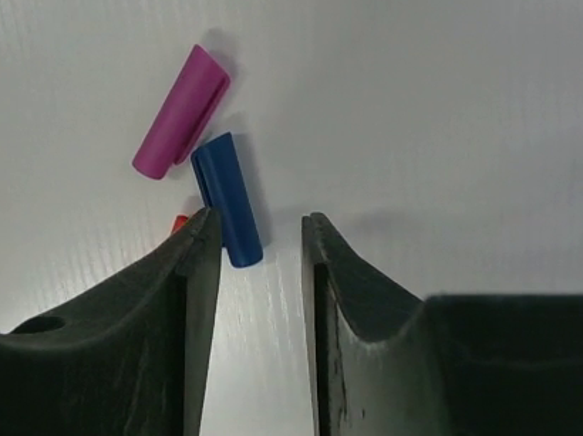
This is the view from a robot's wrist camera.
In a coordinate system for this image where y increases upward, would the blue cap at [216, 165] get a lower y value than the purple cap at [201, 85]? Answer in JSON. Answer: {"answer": "yes"}
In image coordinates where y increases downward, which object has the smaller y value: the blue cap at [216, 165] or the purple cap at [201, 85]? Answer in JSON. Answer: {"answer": "the purple cap"}
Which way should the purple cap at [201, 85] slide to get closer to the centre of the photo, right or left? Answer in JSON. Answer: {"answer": "right"}
